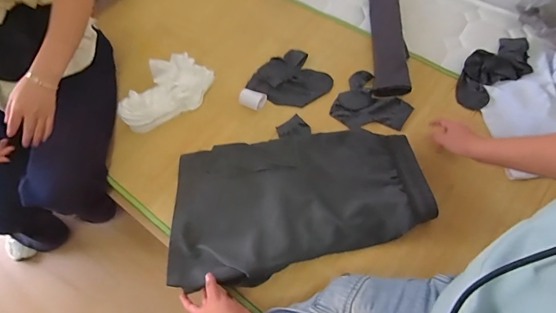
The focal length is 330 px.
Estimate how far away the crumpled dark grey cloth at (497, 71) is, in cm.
82.8
